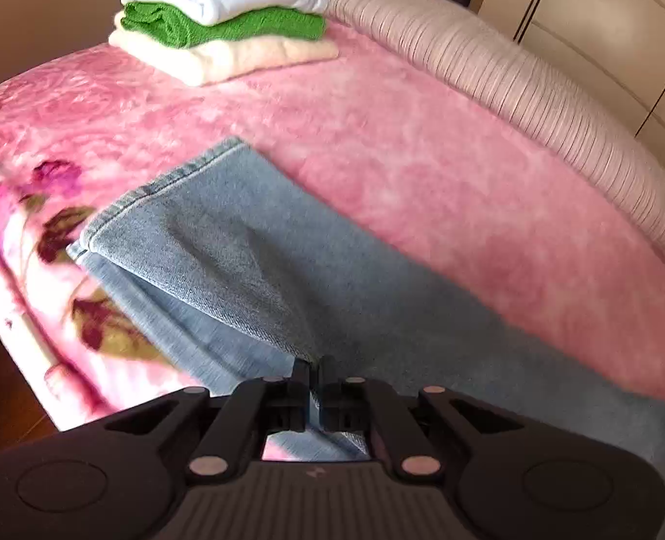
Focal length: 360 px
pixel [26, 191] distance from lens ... 216 millimeters
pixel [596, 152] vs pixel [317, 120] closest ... pixel [317, 120]
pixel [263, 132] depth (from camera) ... 360 millimeters
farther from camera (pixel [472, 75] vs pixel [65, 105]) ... pixel [472, 75]
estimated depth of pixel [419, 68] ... 666 millimeters
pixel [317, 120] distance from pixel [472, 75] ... 429 millimeters
